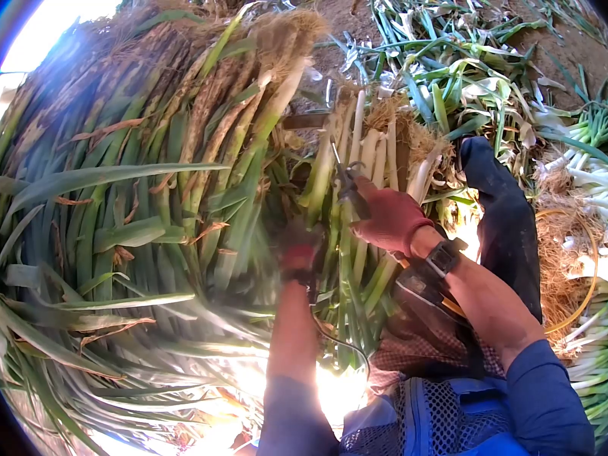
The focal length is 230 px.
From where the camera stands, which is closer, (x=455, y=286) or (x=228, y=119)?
(x=455, y=286)

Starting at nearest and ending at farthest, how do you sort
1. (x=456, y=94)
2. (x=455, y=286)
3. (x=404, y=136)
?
(x=455, y=286)
(x=404, y=136)
(x=456, y=94)

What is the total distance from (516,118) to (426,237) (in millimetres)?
677

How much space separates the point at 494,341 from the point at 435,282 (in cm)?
12.5

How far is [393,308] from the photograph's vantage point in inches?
16.09

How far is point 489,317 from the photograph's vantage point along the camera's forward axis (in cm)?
19.9

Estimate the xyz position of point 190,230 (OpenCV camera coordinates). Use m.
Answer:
(-0.207, 0.004, 0.387)

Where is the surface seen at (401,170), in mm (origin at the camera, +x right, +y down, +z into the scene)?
(203, -121, 445)

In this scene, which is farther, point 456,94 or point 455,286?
point 456,94

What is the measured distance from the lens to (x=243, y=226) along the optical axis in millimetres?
413

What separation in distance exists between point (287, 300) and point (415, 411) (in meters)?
0.261

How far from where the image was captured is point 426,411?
6.68 inches

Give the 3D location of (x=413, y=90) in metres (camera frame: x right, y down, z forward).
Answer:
(0.331, -0.429, 0.571)

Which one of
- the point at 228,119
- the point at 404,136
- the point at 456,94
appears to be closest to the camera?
the point at 228,119

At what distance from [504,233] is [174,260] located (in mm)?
506

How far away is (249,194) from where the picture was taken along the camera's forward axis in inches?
15.73

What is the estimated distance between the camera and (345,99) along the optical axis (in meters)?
0.461

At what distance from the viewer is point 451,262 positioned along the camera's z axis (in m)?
0.244

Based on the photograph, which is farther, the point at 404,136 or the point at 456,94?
the point at 456,94

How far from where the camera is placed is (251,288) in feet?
1.507

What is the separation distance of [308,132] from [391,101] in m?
0.474

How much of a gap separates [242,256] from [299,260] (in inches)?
4.35

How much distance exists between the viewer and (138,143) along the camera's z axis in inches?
12.53
